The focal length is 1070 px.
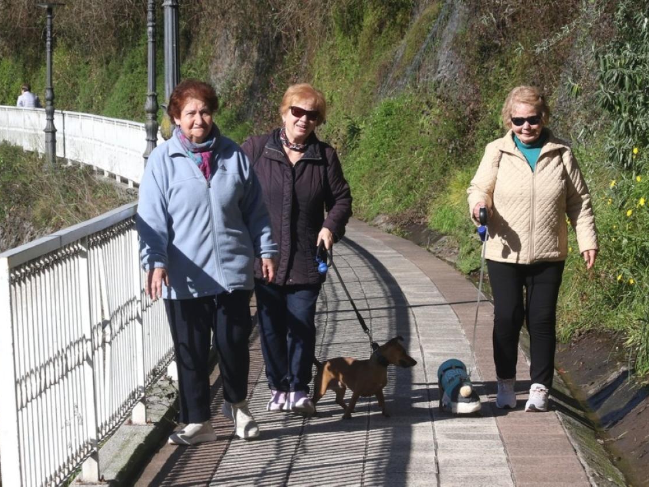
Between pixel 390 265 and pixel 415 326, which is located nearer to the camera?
pixel 415 326

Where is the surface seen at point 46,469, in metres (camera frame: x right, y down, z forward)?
(-1.06, 0.86, 4.09)

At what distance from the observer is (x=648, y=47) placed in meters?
9.04

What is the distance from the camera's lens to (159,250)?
4872 millimetres

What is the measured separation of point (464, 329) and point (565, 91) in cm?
509

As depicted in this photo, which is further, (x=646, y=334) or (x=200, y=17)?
(x=200, y=17)

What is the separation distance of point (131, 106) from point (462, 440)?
3249 centimetres

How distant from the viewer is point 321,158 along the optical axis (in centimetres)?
572

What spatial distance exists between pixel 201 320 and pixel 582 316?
358 centimetres

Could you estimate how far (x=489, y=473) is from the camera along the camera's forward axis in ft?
16.1

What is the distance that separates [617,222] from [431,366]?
6.26 ft

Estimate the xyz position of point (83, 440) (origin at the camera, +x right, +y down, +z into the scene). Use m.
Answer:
(-1.02, 0.84, 4.54)

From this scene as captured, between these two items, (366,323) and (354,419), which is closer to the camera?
(354,419)

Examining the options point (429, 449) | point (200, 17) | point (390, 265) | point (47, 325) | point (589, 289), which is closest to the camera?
point (47, 325)

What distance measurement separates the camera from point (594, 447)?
5461 millimetres

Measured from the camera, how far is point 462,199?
45.6 feet

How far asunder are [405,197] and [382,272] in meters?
5.36

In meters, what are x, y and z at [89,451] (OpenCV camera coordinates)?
(-1.01, 0.90, 4.61)

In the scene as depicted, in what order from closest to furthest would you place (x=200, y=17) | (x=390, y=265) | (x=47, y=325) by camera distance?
(x=47, y=325) → (x=390, y=265) → (x=200, y=17)

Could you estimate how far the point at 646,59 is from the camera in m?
8.98

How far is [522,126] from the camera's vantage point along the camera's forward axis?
18.6 ft

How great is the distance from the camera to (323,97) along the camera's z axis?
5684 mm

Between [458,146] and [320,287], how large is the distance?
426 inches
